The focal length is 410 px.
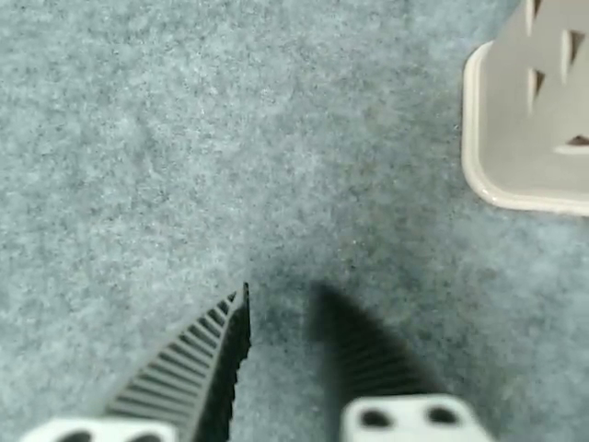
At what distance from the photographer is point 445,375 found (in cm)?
13.3

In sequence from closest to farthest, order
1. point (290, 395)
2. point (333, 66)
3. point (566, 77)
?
point (566, 77) < point (290, 395) < point (333, 66)

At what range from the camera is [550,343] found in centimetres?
13.5

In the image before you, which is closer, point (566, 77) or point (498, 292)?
point (566, 77)

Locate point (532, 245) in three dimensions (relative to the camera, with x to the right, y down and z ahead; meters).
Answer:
(0.081, 0.008, 0.141)

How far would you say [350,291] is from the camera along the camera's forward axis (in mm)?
139

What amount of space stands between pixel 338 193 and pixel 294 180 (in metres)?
0.02

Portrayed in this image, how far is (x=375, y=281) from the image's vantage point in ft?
0.46

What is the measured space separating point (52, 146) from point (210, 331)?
0.330ft

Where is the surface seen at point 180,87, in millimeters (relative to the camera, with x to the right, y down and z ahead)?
(-42, -51, 157)

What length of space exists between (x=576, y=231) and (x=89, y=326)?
167 mm

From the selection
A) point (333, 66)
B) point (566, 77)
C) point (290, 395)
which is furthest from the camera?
point (333, 66)

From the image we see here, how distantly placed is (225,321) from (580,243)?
0.12 meters

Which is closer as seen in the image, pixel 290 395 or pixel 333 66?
pixel 290 395

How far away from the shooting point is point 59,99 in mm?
157

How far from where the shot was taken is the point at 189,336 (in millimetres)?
100

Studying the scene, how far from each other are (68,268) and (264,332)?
71 mm

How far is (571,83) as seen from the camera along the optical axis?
9.9 cm

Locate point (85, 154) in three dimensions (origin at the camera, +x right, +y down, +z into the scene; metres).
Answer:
(-0.076, -0.025, 0.152)

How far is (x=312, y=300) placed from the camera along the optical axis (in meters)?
0.14

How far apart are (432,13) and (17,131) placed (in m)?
0.16

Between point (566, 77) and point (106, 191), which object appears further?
point (106, 191)

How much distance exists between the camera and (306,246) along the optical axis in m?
0.14
